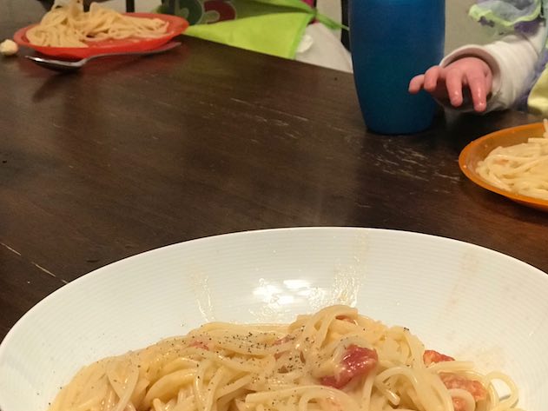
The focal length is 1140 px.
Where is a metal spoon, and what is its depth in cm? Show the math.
Location: (82, 62)
Opposite edges: (27, 58), (180, 44)
Size in the image = sqrt((180 - 27)^2 + (58 - 44)^2) = 154 px
Physical size ≈ 14.9 cm
Depth = focal length * physical size / size in the image = 1140 * 14.9 / 154 = 110.3 cm
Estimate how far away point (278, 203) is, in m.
0.791
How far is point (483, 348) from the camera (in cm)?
61.4
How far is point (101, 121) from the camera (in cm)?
96.6
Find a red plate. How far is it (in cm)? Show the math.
Location: (108, 44)
Opposite edges: (19, 44), (186, 27)
Size in the image = sqrt((186 - 19)^2 + (44 - 27)^2) = 168 px
Physical size ≈ 17.2 cm
Depth = focal length * physical size / size in the image = 1140 * 17.2 / 168 = 116.7 cm
